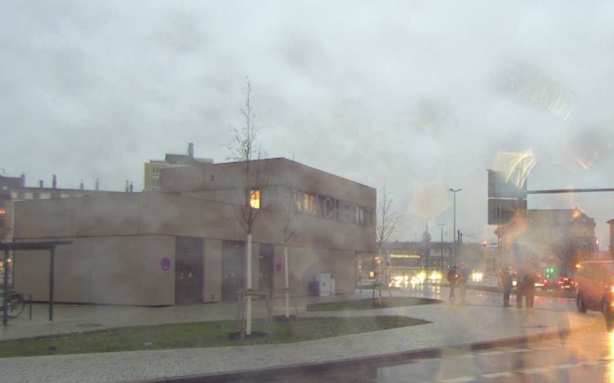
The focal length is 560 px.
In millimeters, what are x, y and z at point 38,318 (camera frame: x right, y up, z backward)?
(-8494, -3904, -18661)

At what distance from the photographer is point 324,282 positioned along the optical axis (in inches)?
1353

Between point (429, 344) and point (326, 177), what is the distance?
2663 cm

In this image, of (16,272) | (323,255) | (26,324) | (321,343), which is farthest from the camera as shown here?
(323,255)

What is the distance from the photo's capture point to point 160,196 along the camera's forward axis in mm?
24017

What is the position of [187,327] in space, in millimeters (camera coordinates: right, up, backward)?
(-3432, -3805, -16525)

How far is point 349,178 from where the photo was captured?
130ft

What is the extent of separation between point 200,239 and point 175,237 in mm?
2250

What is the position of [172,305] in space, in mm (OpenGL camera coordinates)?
(-5472, -4529, -23567)

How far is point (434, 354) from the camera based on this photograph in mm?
9471

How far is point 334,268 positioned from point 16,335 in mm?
23576

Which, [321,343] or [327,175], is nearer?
[321,343]

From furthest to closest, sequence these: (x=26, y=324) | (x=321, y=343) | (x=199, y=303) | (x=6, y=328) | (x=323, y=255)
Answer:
1. (x=323, y=255)
2. (x=199, y=303)
3. (x=26, y=324)
4. (x=6, y=328)
5. (x=321, y=343)

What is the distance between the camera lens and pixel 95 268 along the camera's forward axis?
25.2 metres

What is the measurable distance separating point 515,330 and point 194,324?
9973 mm

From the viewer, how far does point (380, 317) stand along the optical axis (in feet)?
55.7

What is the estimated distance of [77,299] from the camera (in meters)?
25.9

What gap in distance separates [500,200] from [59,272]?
66.2 feet

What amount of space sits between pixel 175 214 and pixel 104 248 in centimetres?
347

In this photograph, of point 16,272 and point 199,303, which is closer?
point 199,303

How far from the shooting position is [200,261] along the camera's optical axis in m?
26.0

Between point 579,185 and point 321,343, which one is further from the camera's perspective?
point 579,185

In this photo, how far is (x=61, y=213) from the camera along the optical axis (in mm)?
26542
